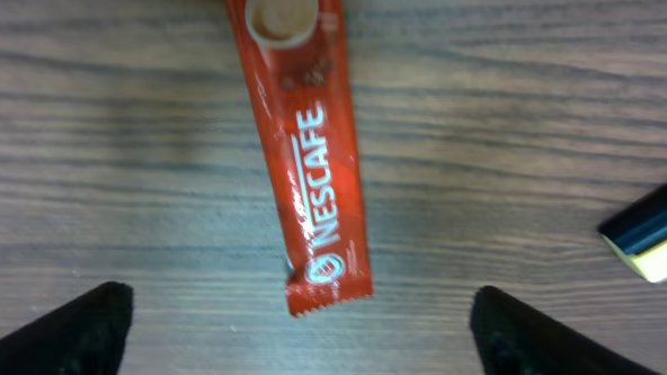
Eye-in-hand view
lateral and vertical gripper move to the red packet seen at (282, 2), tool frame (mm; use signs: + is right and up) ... -5, 71
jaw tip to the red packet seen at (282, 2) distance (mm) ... 77
